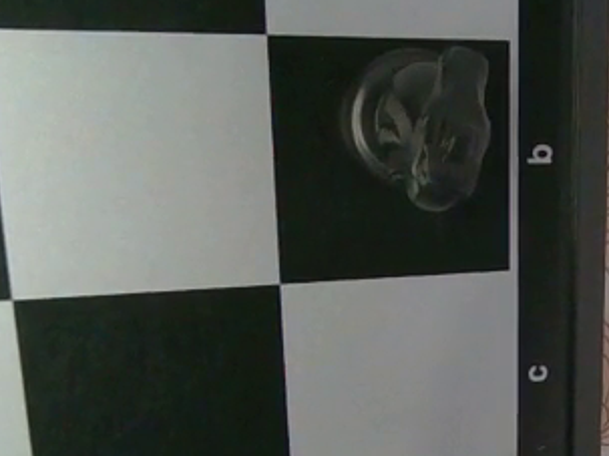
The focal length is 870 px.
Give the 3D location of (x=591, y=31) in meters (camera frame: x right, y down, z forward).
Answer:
(0.040, -0.028, 0.116)

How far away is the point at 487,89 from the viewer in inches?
4.56

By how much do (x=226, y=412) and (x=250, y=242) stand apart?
0.076 ft

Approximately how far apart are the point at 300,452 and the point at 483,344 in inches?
1.16

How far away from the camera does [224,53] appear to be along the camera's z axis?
0.11 m

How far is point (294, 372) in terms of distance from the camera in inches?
4.68

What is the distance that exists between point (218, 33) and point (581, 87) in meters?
0.05

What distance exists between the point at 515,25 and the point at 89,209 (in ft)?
0.19

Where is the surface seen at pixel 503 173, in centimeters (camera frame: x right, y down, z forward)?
(2.7, -0.8, 11.8)

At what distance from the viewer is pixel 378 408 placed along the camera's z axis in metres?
0.12

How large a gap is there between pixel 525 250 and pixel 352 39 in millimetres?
37

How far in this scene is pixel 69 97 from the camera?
113mm

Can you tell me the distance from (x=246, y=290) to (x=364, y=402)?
2.3 centimetres

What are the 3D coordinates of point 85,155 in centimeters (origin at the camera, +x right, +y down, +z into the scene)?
(-2.5, -0.8, 11.4)

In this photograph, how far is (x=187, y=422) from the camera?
0.390 feet

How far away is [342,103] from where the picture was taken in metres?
0.12

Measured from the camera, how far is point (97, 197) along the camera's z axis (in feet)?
0.38

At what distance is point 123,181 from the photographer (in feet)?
0.38
